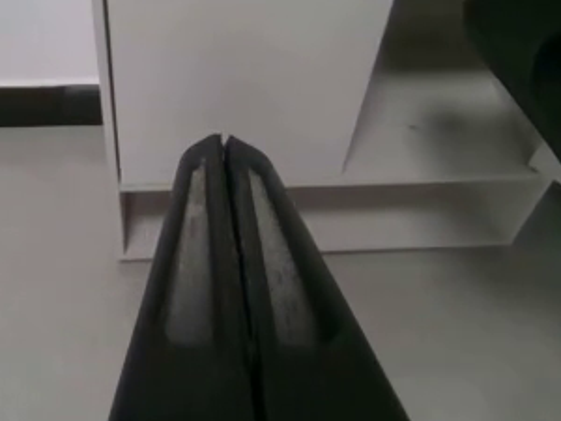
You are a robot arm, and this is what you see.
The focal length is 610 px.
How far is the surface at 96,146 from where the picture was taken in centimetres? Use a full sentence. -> The surface at 96,146 has a depth from the camera of 73.6 cm.
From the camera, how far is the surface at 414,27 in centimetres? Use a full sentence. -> From the lens, the surface at 414,27 is about 74.8 cm away.
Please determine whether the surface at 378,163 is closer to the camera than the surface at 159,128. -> No.
